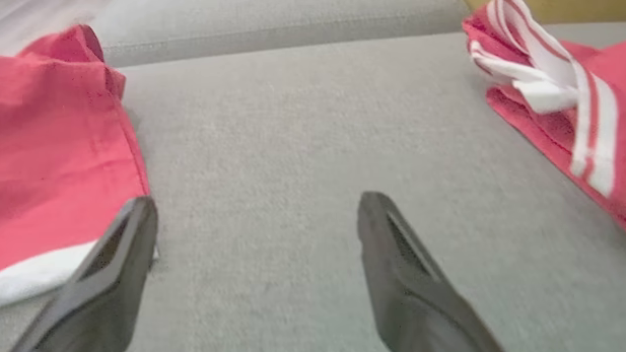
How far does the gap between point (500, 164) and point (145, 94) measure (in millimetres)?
250

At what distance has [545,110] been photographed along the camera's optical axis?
0.909 ft

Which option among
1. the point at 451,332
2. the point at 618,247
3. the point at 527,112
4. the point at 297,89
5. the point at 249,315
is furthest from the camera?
the point at 297,89

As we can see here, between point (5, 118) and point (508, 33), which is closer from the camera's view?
point (5, 118)

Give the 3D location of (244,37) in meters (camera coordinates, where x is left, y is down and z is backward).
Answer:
(0.091, -0.182, -0.646)

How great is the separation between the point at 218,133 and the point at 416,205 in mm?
130

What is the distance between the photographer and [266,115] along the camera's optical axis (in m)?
0.325

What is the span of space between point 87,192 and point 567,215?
0.233 m

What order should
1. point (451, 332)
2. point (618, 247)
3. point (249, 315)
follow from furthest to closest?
point (618, 247)
point (249, 315)
point (451, 332)

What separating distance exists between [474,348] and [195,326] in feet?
0.476

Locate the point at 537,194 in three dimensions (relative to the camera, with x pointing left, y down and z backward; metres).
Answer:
(-0.105, 0.009, -0.251)

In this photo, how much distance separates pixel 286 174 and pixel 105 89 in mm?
121

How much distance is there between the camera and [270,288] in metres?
0.209

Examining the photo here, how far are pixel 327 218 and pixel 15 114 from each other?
0.598ft

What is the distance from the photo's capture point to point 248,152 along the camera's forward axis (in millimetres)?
287

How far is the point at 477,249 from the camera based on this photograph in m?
0.225

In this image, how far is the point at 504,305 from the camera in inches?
7.98

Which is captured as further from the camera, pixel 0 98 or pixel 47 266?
pixel 0 98

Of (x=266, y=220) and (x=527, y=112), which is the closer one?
(x=266, y=220)

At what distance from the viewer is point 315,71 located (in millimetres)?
386

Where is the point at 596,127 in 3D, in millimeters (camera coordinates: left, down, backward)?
(-122, -21, -233)

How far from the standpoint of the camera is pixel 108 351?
77 mm

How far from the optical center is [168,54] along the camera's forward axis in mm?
648
